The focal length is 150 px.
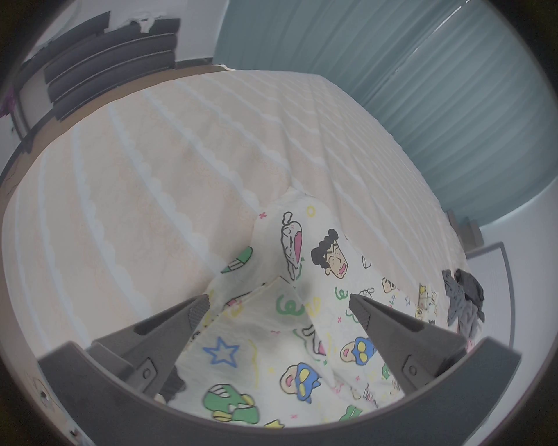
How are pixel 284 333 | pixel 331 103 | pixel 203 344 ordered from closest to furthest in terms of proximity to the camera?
pixel 203 344, pixel 284 333, pixel 331 103

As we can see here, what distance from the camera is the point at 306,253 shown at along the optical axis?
154 millimetres

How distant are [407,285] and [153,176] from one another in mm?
465

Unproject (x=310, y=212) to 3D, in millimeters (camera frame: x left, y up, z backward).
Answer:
(-33, 12, -157)

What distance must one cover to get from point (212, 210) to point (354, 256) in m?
0.18

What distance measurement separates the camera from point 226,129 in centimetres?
20.1

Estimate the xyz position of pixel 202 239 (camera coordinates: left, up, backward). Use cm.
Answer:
(7.3, -1.5, -13.4)

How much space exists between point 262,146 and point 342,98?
0.73 metres

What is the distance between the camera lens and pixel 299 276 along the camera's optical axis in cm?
14.1

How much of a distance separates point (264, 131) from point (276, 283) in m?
0.23

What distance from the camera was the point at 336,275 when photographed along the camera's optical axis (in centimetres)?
16.7

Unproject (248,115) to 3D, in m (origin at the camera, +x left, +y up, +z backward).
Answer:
(0.055, 0.195, -0.235)

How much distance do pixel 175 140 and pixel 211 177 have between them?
8.5cm

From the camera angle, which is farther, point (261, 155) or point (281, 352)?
point (261, 155)

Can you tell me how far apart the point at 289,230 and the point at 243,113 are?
0.24m

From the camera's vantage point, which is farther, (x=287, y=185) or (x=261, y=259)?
(x=287, y=185)

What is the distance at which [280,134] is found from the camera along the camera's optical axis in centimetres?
23.8

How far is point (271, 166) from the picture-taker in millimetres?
200

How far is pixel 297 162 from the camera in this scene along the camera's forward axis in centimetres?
22.6

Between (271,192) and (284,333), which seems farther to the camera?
(271,192)

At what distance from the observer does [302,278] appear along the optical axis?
0.475 ft

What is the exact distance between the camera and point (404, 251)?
0.28 meters

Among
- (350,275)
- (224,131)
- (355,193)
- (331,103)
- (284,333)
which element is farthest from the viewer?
(331,103)
